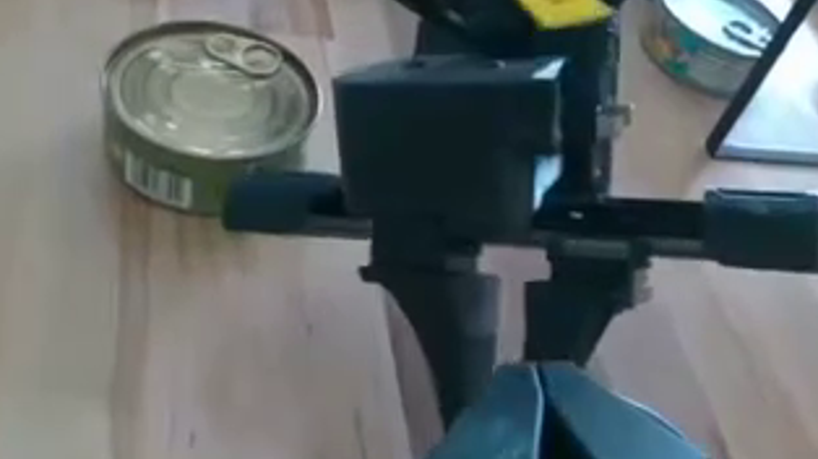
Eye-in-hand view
Q: Now find how far the gold-lidded tin at x=209, y=92 is from the silver-lidded tin at x=707, y=32. [millimetres] Digits only.
A: 295
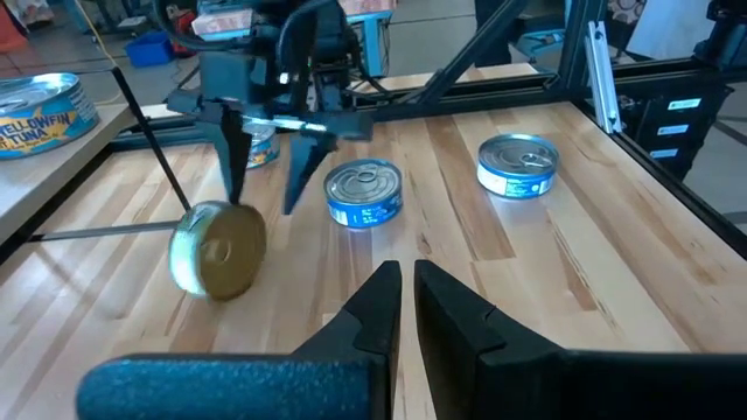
Q: Now find how far the blue-labelled tuna tin at x=364, y=181 is from the gold-lidded can at x=218, y=238. [millimetres] Digits only.
A: 163
